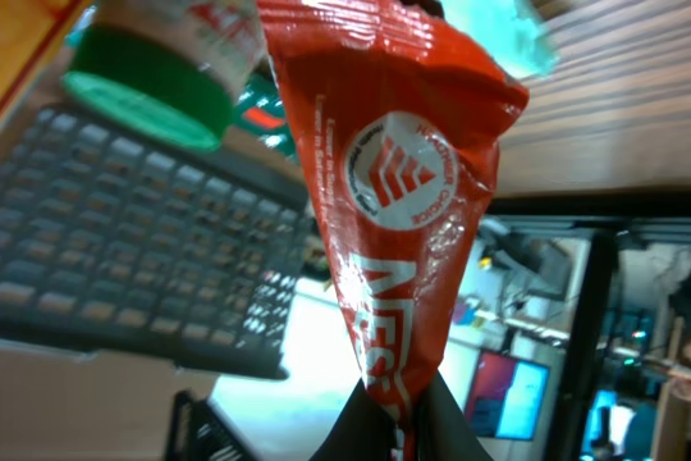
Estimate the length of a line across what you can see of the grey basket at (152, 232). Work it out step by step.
Physical span ≈ 23.8 cm
Edges: (126, 350), (162, 147)
Span in pixels = √((162 − 126)² + (350 − 147)²) = 206 px
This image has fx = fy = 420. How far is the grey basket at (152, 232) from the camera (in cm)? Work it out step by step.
Distance = focal length × physical span / span in pixels = 420 × 23.8 / 206 = 48.5 cm
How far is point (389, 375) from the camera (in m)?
0.071
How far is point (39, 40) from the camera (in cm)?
14.5
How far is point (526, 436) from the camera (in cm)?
174.1
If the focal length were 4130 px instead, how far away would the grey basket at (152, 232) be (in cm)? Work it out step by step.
Distance = focal length × physical span / span in pixels = 4130 × 23.8 / 206 = 477.2 cm
